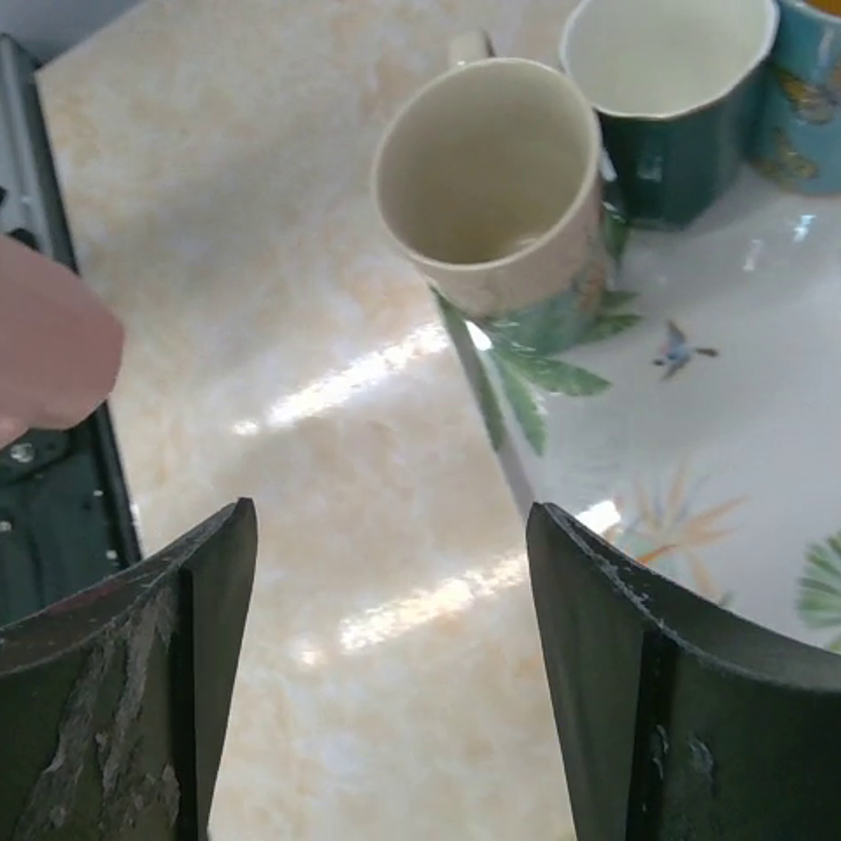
Would the horizontal pixel coordinate of the centre be larger than that of the tray at (761, 438)?
no
Which direction, right or left, would the dark green mug at (664, 70) travel in this view if relocated to the gripper's other side?
left
If every pixel's y is replaced by the image height minus y, which side of the cream mug at (489, 176) does the dark green mug at (664, 70) land on, left or right?
right
If a grasp were aimed at the exact centre of this view, on which side of the tray at (761, 438) would the gripper close, left or right?
left
